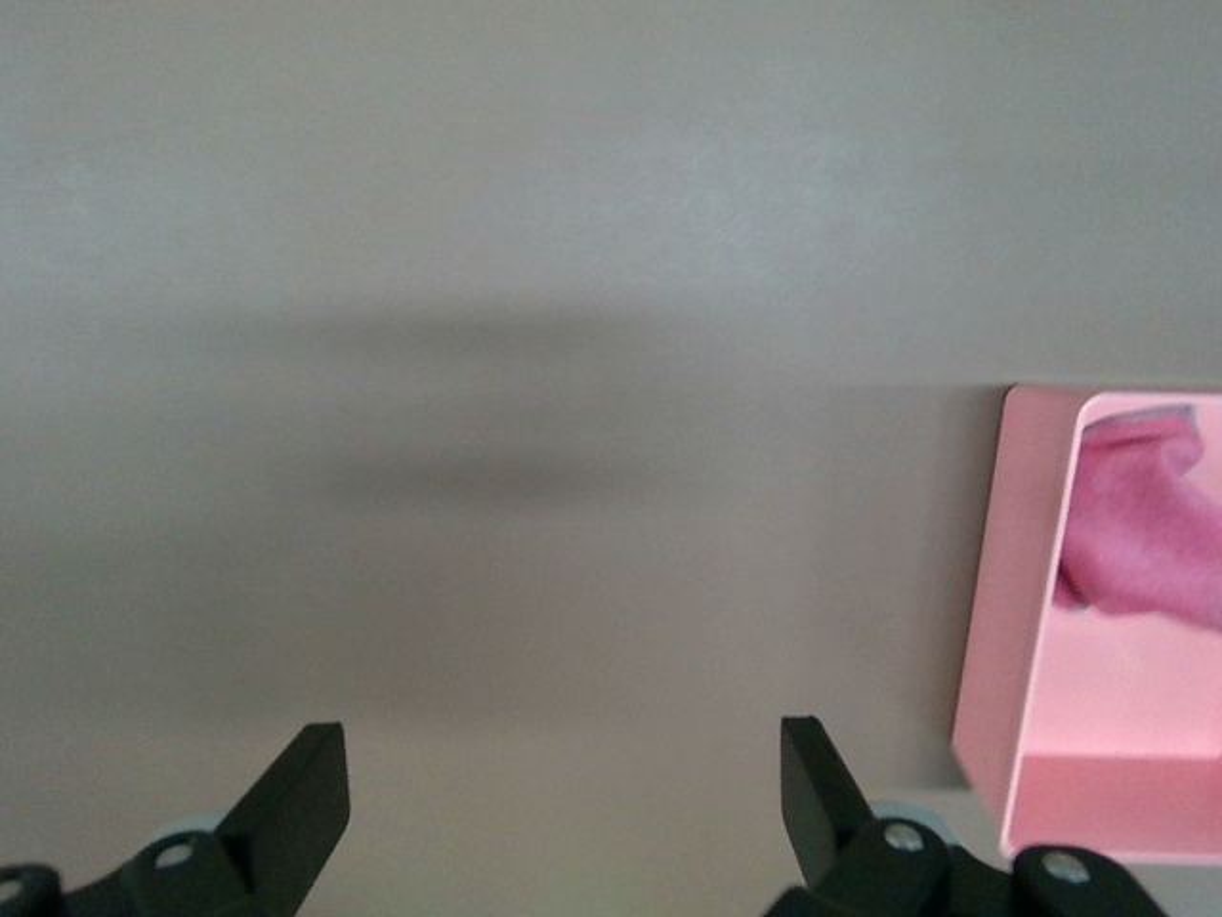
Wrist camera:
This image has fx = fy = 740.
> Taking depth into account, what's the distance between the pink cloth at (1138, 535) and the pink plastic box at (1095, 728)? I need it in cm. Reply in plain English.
About 18.8 cm, straight-line.
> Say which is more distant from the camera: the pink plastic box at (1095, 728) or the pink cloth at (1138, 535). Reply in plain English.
The pink plastic box is the farther one.
